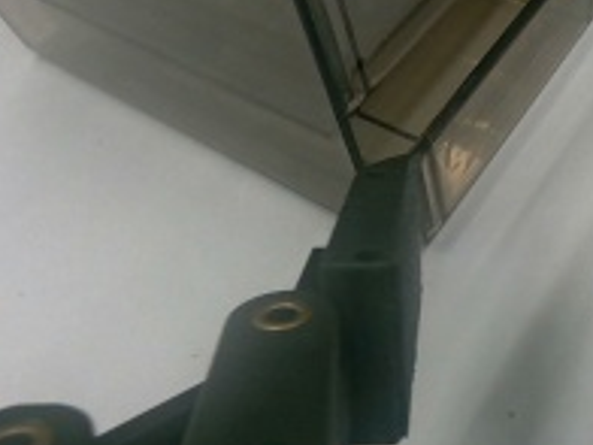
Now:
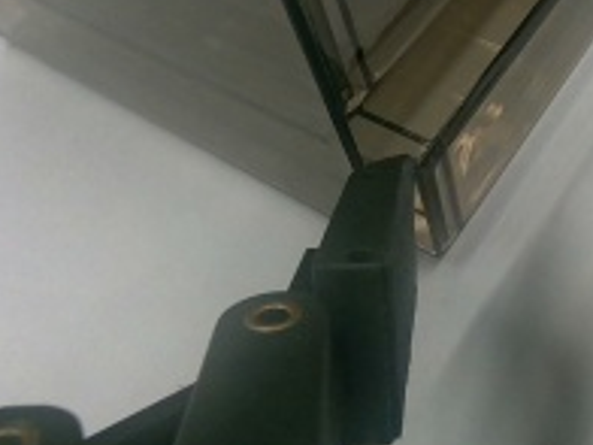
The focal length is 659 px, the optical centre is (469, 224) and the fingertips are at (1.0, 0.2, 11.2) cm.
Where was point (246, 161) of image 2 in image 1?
[256, 162]
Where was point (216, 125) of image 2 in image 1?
[230, 128]
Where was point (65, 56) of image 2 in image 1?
[91, 65]
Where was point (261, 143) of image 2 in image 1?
[271, 144]
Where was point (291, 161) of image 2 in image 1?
[298, 161]
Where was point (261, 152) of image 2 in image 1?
[271, 153]
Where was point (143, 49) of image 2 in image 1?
[168, 59]
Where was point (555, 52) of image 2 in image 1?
[531, 66]
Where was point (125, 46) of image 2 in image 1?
[151, 57]
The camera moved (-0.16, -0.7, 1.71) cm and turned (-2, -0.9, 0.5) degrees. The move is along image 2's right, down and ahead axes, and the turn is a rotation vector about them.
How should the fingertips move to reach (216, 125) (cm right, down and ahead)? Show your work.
In image 1: (230, 128)
Lens distortion: small
Without the rotation = (230, 128) rotated by (2, 0.9, -0.5) degrees = (239, 107)
Shift in x = 239 − 216 = 23 px
Pixels from centre = 239 − 469 = -230 px
Depth = (focal length × move right − pixels from centre × move ahead) / shift = (659 × (-0.16) − (-230) × 1.71) / 23 = (-105.44 − (-393.3)) / 23 = 287.86 / 23 = 12.5 cm
Right of the camera = (x − centre x) × depth / focal length = (216 − 469) × 12.5 / 659 = -4.8 cm
Down from the camera = (y − centre y) × depth / focal length = (125 − 224) × 12.5 / 659 = -1.9 cm
Offset = (right, down, depth) − fingertips = (-4.8, -1.9, 12.5) − (1.0, 0.2, 11.2) = (-5.8, -2.1, 1.3) cm
Between the fingers? no
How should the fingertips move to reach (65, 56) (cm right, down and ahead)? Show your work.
In image 1: (91, 65)
Lens distortion: small
Without the rotation = (91, 65) rotated by (2, 0.9, -0.5) degrees = (100, 45)
Shift in x = 100 − 65 = 35 px
Pixels from centre = 100 − 469 = -369 px
Depth = (focal length × move right − pixels from centre × move ahead) / shift = (659 × (-0.16) − (-369) × 1.71) / 35 = (-105.44 − (-630.99)) / 35 = 525.55 / 35 = 15.0 cm
Right of the camera = (x − centre x) × depth / focal length = (65 − 469) × 15.0 / 659 = -9.2 cm
Down from the camera = (y − centre y) × depth / focal length = (56 − 224) × 15.0 / 659 = -3.8 cm
Offset = (right, down, depth) − fingertips = (-9.2, -3.8, 15.0) − (1.0, 0.2, 11.2) = (-10.2, -4.0, 3.8) cm
Between the fingers? no
